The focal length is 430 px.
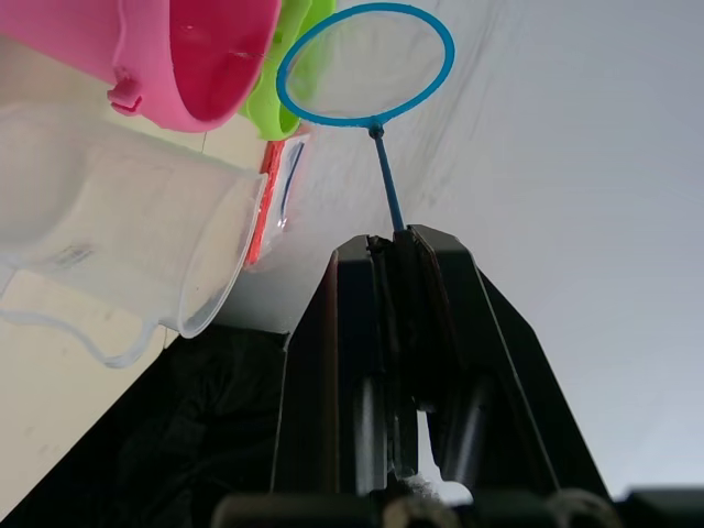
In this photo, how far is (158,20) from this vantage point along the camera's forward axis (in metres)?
0.14

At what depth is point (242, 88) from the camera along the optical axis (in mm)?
226

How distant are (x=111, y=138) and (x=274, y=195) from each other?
1.489ft

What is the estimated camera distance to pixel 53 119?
0.678 ft

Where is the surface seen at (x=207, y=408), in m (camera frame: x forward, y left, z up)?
(0.702, 0.236, -0.239)

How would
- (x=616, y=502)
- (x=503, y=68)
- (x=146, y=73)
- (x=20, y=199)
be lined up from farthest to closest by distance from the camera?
1. (x=503, y=68)
2. (x=20, y=199)
3. (x=146, y=73)
4. (x=616, y=502)

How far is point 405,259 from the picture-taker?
77 mm

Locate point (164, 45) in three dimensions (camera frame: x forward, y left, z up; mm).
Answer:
(147, 64, 74)

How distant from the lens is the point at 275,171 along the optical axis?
0.61 metres

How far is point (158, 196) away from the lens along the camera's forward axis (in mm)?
203

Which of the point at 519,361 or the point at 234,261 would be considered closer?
the point at 519,361

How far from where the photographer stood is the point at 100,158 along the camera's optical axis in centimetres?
20.5

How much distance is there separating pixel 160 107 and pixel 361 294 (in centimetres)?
13.7

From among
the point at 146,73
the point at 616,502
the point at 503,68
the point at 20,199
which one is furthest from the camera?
the point at 503,68

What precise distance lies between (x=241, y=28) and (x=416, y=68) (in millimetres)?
104

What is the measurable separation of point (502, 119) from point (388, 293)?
71.7 cm

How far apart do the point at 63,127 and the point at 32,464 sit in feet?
0.98

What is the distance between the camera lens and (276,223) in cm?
72.7

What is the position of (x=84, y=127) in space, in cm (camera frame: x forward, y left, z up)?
(20.8, 13.0, 6.5)

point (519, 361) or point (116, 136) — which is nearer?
point (519, 361)

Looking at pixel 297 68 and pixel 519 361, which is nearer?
pixel 519 361

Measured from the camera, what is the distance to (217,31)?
0.739ft

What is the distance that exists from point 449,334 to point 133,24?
0.15 meters
